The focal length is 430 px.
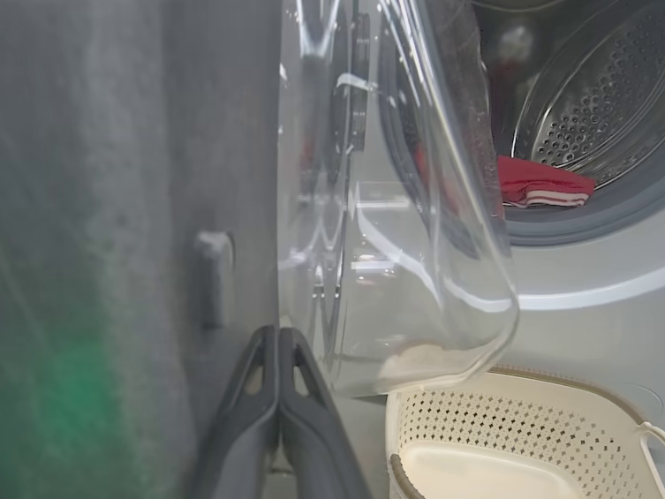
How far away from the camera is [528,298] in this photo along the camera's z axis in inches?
20.62

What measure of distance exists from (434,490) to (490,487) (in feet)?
0.246

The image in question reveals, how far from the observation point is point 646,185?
1.507 ft

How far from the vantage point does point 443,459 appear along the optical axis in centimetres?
54.8

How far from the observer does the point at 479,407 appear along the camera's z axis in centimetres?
56.7

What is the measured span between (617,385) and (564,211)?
9.81 inches

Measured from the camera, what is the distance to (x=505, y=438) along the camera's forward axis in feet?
1.895

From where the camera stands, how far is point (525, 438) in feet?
1.864

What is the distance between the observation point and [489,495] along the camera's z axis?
1.709 ft

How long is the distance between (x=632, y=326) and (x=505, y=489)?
242 millimetres

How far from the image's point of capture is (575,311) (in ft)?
1.708

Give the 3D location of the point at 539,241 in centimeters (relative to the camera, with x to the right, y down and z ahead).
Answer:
(22.5, -0.7, 50.5)

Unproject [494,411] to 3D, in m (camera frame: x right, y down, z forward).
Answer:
(0.209, 0.209, 0.565)

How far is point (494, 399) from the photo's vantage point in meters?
0.560

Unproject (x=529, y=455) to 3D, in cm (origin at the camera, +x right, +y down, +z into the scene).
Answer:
(25.7, 26.9, 56.9)
